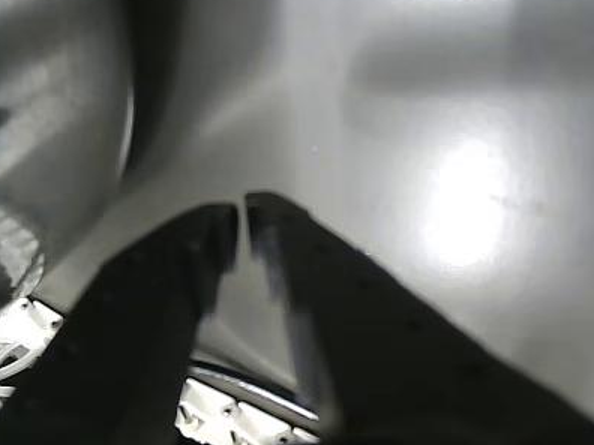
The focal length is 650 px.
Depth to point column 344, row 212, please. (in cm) about 16.5 centimeters
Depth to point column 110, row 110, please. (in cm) about 15.4 centimeters
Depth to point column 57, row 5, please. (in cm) about 12.5 centimeters
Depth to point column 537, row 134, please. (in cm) about 12.2 centimeters
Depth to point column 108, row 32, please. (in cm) about 14.2 centimeters
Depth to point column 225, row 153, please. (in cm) about 17.6 centimeters
